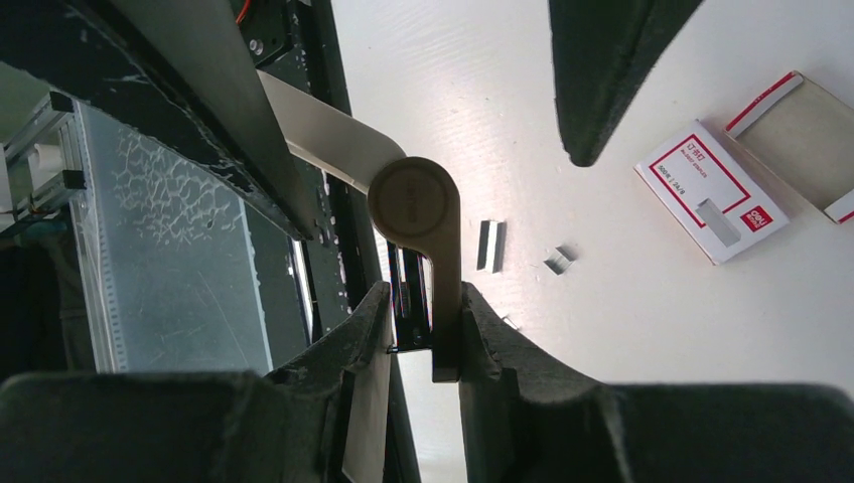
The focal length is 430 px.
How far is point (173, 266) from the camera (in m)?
0.53
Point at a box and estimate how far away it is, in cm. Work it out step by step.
Position in the image: (724, 210)
Edge pixels: (667, 141), (753, 243)
Apparent size = √((753 - 667)² + (243 - 141)²) = 133 px
Physical size ≈ 6.7 cm
Depth = focal length × physical size / apparent size = 430 × 6.7 / 133 = 21.7 cm
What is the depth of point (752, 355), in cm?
22.8
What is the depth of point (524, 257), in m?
0.29
